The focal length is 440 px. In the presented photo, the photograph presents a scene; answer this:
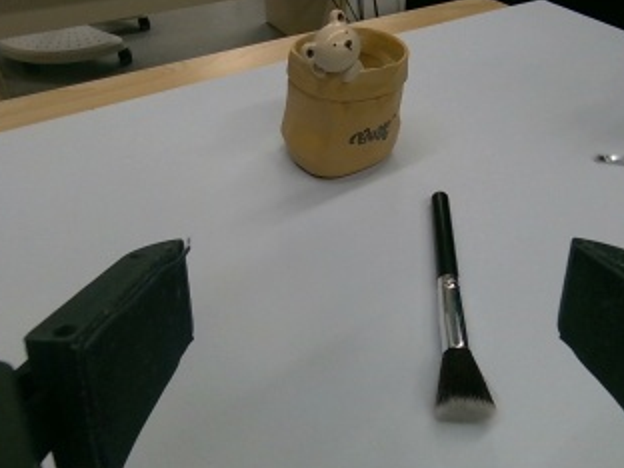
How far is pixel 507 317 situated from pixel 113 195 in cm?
25.5

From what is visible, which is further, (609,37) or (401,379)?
(609,37)

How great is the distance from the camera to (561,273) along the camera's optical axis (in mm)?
248

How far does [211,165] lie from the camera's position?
0.32 meters

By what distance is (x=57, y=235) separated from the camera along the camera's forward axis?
26.7 centimetres

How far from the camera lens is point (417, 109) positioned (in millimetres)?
377

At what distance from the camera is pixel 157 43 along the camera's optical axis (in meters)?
1.90

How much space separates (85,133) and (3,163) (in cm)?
5.9

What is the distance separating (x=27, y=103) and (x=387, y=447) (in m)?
0.42

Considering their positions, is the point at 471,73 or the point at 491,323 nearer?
the point at 491,323

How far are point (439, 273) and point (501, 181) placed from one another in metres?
0.11

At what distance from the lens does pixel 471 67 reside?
43.9cm

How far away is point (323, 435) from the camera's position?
0.18 metres

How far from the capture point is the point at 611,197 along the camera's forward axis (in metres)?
0.30

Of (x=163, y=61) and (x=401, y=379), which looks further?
(x=163, y=61)

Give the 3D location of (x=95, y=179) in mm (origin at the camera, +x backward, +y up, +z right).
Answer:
(-305, 38, -149)

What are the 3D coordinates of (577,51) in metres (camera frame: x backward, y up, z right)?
(-0.473, 0.206, 0.299)
